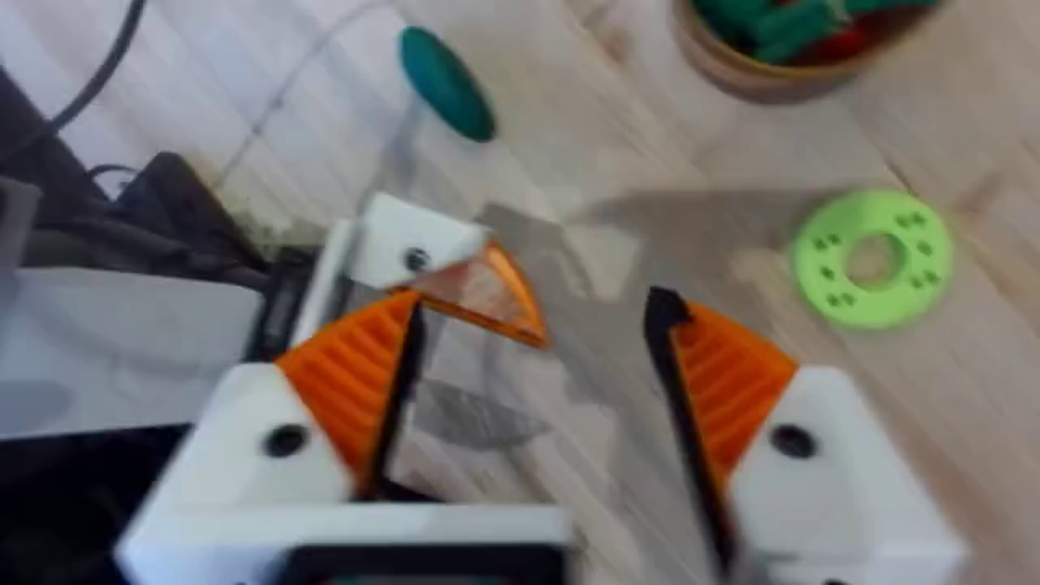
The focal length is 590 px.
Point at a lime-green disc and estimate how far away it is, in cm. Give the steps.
Location: (879, 212)
Edge pixels: (846, 195), (901, 324)
Size in the image = √((901 − 846)² + (324 − 195)²) = 140 px
Actual size ≈ 8.8 cm
Distance = focal length × actual size ÷ size in the image = 590 × 8.8 ÷ 140 = 37.1 cm
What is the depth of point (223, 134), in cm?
45.4
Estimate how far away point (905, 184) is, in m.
0.378
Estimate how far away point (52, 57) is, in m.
0.469
